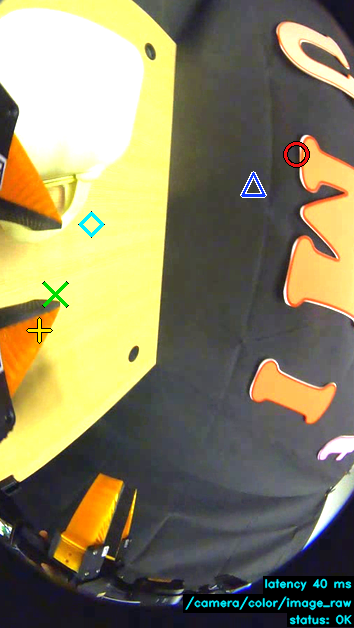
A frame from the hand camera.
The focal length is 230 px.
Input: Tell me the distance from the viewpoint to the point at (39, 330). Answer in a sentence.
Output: The point at (39, 330) appears at a camera distance of 105 millimeters.
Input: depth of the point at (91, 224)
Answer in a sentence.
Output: The point at (91, 224) sits 328 millimeters from the camera.
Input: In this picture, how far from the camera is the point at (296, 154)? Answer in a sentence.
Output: From where the picture was taken, the point at (296, 154) is about 286 millimeters away.
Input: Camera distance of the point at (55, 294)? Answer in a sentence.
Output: The point at (55, 294) sits 334 millimeters from the camera.
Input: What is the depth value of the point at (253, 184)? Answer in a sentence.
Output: The point at (253, 184) sits 358 millimeters from the camera.
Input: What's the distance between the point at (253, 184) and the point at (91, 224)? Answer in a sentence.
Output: The estimated distance from the point at (91, 224) to the point at (253, 184) is 352 millimeters.
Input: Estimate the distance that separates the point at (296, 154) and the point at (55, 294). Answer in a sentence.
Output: The point at (296, 154) and the point at (55, 294) sit about 565 millimeters from each other.
